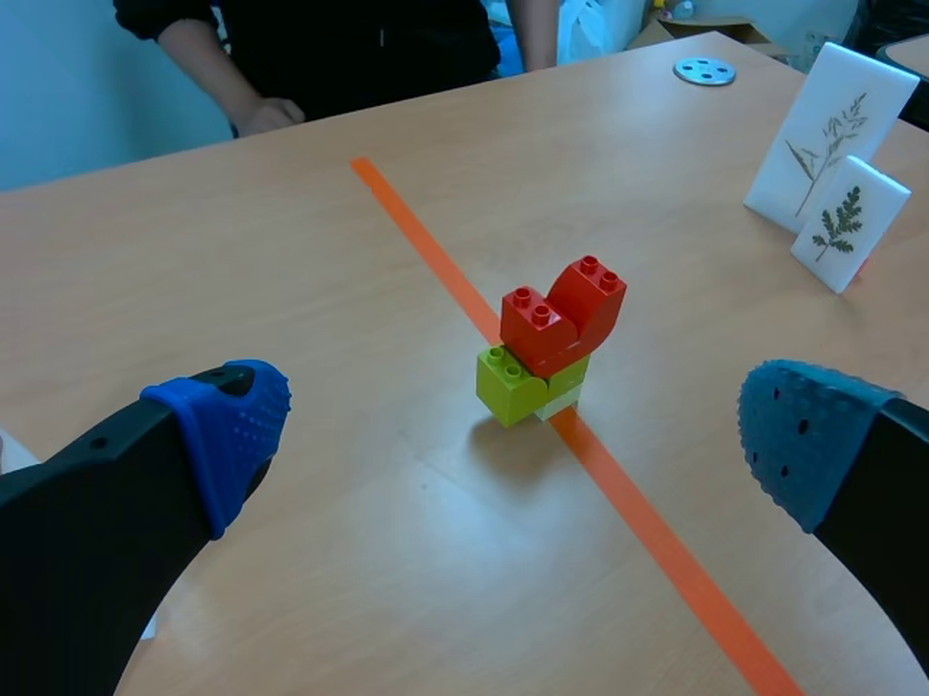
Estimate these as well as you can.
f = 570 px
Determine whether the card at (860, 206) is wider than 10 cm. No
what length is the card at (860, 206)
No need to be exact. 9 cm
